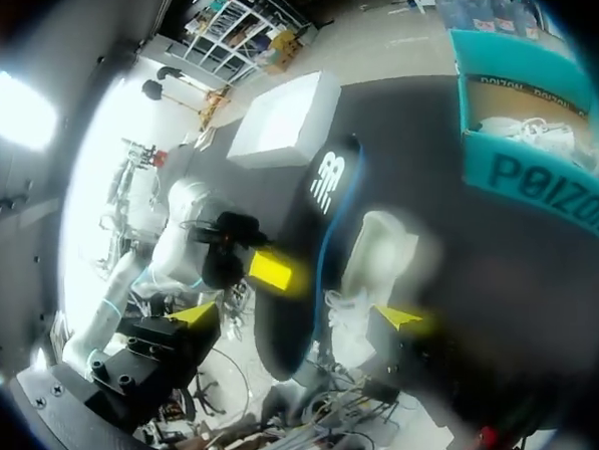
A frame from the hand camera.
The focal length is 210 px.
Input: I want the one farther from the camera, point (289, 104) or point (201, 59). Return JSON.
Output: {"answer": "point (201, 59)"}
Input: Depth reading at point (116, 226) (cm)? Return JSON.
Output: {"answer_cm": 112.5}
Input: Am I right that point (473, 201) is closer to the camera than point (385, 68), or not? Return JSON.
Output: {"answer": true}
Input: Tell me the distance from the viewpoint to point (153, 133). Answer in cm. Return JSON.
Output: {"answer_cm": 329.4}
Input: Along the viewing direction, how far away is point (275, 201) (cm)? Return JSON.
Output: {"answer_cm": 64.0}
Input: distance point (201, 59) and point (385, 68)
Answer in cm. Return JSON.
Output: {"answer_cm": 429.1}
